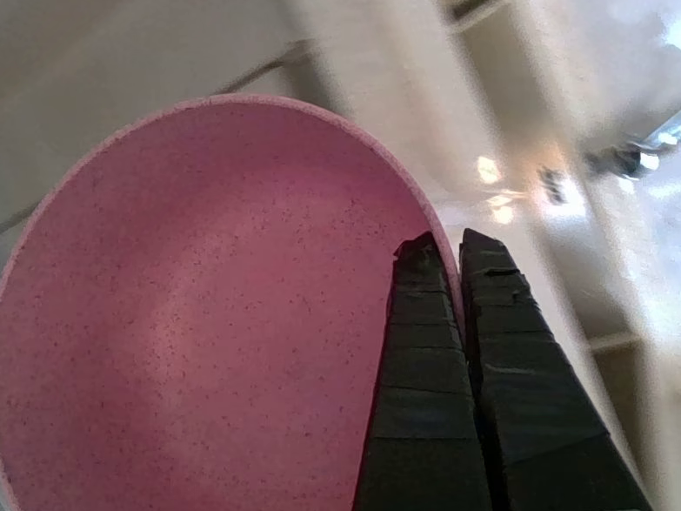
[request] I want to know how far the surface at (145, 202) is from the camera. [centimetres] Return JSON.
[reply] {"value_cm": 17.7}
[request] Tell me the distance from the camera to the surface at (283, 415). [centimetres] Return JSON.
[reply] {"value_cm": 17.4}
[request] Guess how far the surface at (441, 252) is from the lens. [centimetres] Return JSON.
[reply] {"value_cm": 12.4}
